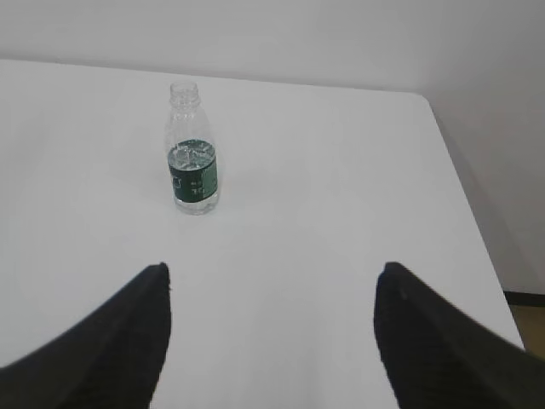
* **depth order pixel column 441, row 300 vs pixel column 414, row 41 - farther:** pixel column 414, row 41
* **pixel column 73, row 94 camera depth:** 0.711 m
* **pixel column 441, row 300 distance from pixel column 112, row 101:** 0.702 m
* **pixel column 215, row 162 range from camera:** 0.502 m
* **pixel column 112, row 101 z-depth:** 0.703 m
